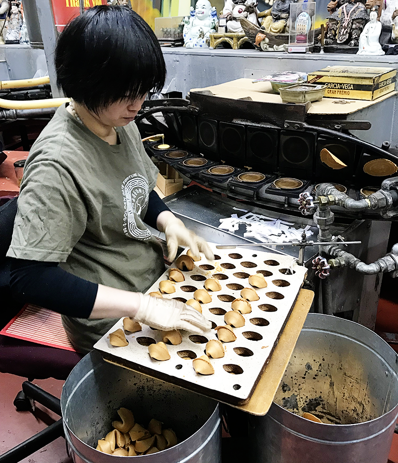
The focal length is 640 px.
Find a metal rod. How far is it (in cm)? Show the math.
Position in the image: (290, 244)
Opposite edges: (216, 247), (361, 241)
Span in pixels = sqrt((361 - 216)**2 + (247 - 241)**2) = 145 px
Physical span ~ 40.3 cm
Depth = focal length * physical span / span in pixels = 640 * 40.3 / 145 = 177.9 cm
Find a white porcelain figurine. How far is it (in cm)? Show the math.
Position in the image: (370, 36)
Opposite edges: (368, 54), (374, 9)
Span in pixels = sqrt((374 - 368)**2 + (54 - 9)**2) = 45 px
Physical span ~ 17.0 cm
Depth = focal length * physical span / span in pixels = 640 * 17.0 / 45 = 241.8 cm
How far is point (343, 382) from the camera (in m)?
1.751
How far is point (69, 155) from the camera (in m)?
1.427
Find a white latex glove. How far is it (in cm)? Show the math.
Position in the image: (170, 315)
Opposite edges: (138, 307), (211, 326)
Span in pixels = sqrt((211 - 138)**2 + (326 - 307)**2) = 75 px
Physical span ~ 16.9 cm
Depth = focal length * physical span / span in pixels = 640 * 16.9 / 75 = 144.2 cm
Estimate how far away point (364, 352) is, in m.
1.647
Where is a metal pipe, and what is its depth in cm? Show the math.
Position in the image: (353, 203)
Opposite edges: (315, 194), (391, 203)
Span in pixels = sqrt((391 - 315)**2 + (203 - 194)**2) = 77 px
Physical span ~ 21.9 cm
Depth = focal length * physical span / span in pixels = 640 * 21.9 / 77 = 182.0 cm
